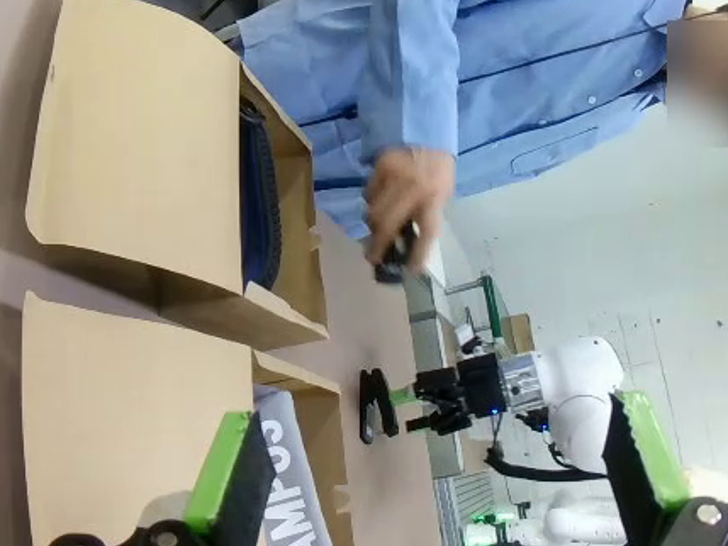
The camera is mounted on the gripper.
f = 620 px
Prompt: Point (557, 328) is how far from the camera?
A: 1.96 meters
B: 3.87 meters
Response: B: 3.87 meters

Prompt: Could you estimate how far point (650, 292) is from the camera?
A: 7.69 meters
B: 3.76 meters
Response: B: 3.76 meters

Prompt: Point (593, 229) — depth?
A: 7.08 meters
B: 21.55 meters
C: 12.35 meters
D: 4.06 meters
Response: D: 4.06 meters

